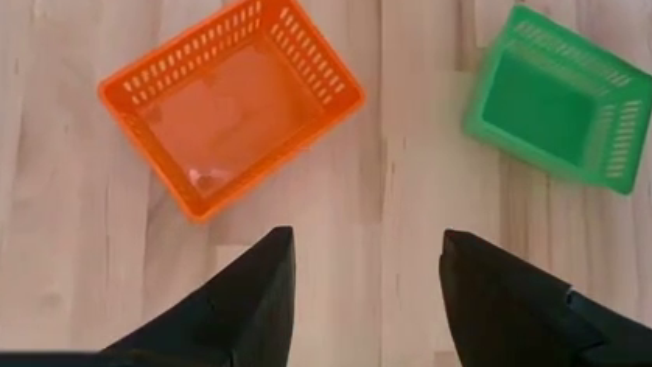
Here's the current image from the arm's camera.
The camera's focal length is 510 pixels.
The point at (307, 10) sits four hundred twenty-two millimetres from the camera.
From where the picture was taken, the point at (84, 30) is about three hundred seventy-seven millimetres away.
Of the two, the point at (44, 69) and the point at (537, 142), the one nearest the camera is the point at (44, 69).
